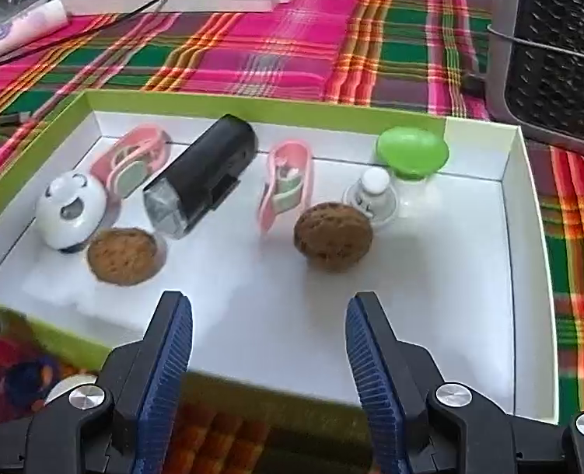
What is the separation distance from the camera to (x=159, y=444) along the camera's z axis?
8.2 cm

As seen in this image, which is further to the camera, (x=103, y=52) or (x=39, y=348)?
(x=103, y=52)

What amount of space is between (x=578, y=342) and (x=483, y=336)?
0.142 feet

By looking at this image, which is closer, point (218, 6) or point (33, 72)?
point (33, 72)

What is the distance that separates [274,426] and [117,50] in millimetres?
342

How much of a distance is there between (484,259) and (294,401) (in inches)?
4.46

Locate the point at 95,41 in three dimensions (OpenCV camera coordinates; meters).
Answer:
(-0.180, -0.177, 0.387)

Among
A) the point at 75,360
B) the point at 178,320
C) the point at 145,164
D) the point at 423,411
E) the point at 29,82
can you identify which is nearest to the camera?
the point at 423,411

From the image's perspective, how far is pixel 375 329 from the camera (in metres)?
0.104

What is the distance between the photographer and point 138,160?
23.7cm

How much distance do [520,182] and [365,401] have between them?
0.143 meters

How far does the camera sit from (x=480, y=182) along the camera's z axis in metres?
0.231

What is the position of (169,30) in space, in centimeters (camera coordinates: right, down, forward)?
(-10.7, -18.1, 38.5)

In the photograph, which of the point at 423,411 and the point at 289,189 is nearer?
the point at 423,411

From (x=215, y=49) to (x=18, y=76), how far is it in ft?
0.588

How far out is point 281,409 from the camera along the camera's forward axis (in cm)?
13.9

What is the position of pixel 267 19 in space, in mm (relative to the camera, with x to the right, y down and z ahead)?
(-20, -189, 387)

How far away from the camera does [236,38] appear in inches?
14.23

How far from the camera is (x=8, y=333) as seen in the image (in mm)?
168

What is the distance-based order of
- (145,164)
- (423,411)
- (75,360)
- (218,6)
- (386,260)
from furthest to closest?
(218,6) → (145,164) → (386,260) → (75,360) → (423,411)

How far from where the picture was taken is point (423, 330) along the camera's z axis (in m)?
0.180

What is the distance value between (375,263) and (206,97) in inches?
4.70

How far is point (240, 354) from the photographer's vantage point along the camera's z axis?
0.177 metres
